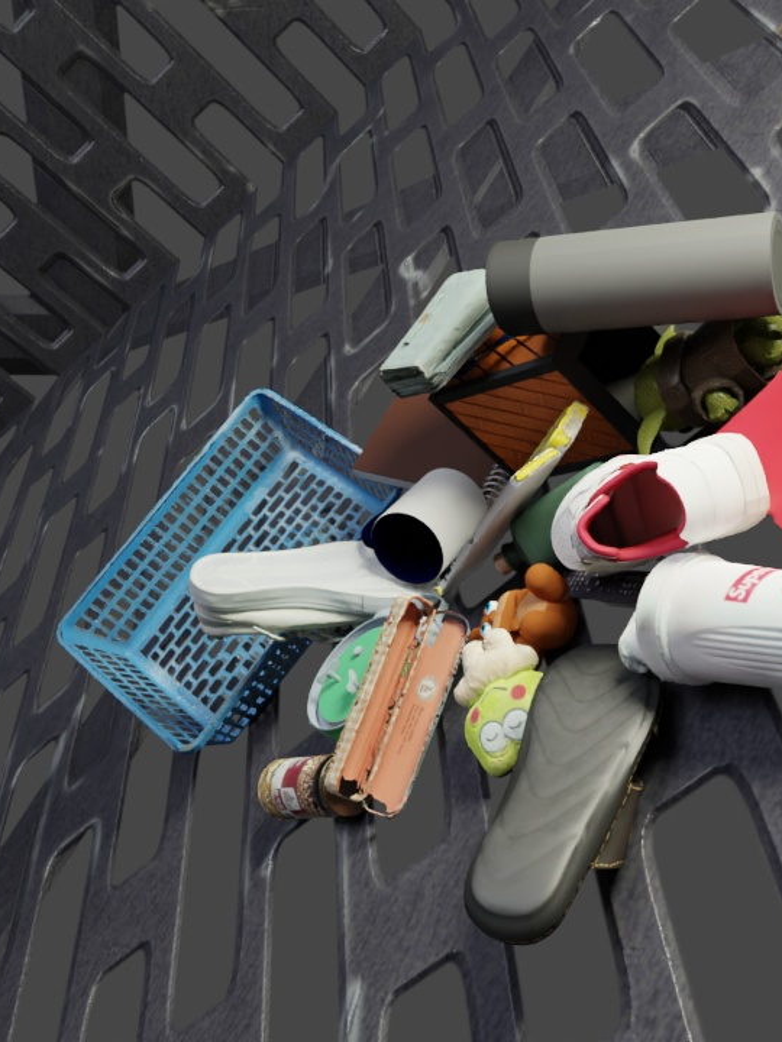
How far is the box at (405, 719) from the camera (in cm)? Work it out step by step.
Opposite edges: (440, 607), (361, 808)
Real size: about 18.6 cm
Apparent size = sqrt((440 - 361)^2 + (808 - 607)^2) = 216 px
Focal length: about 1330 px
Depth = focal length * real size / apparent size = 1330 * 18.6 / 216 = 114.5 cm
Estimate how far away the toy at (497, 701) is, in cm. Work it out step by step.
Opposite edges: (527, 644), (488, 775)
Real size: about 10.9 cm
Apparent size = sqrt((527 - 488)^2 + (775 - 644)^2) = 137 px
Depth = focal length * real size / apparent size = 1330 * 10.9 / 137 = 105.8 cm
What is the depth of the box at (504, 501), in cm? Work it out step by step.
Opposite edges: (581, 402), (440, 596)
Real size: about 21.7 cm
Apparent size = sqrt((581 - 440)^2 + (596 - 402)^2) = 240 px
Depth = focal length * real size / apparent size = 1330 * 21.7 / 240 = 120.3 cm
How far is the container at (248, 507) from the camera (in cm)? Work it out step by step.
Opposite edges: (347, 440), (125, 707)
Real size: about 37.9 cm
Apparent size = sqrt((347 - 125)^2 + (707 - 440)^2) = 347 px
Depth = focal length * real size / apparent size = 1330 * 37.9 / 347 = 145.3 cm
